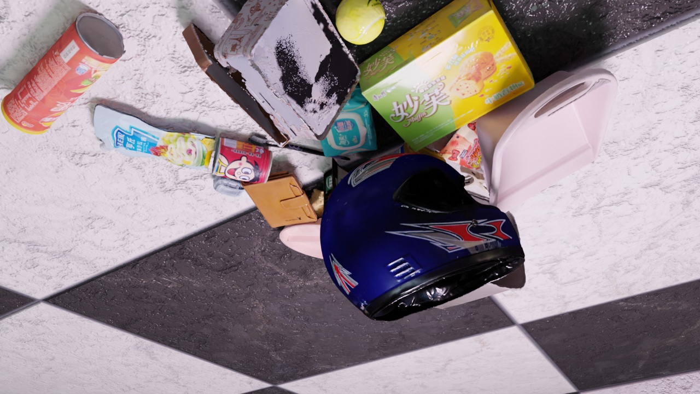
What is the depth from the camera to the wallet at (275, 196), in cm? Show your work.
Edges: (242, 183), (317, 219)
Physical size parallel to the image plane ≈ 16.0 cm
Apparent size = sqrt((317 - 242)^2 + (219 - 183)^2) = 83 px
Focal length ≈ 500 px
Depth = focal length * physical size / apparent size = 500 * 16.0 / 83 = 96.4 cm
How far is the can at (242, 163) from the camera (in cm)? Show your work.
Edges: (214, 155), (271, 168)
Physical size parallel to the image plane ≈ 10.2 cm
Apparent size = sqrt((271 - 214)^2 + (168 - 155)^2) = 58 px
Depth = focal length * physical size / apparent size = 500 * 10.2 / 58 = 87.9 cm
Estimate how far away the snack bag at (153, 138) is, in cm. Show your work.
Edges: (92, 122), (212, 158)
Physical size parallel to the image plane ≈ 21.1 cm
Apparent size = sqrt((212 - 92)^2 + (158 - 122)^2) = 125 px
Depth = focal length * physical size / apparent size = 500 * 21.1 / 125 = 84.4 cm
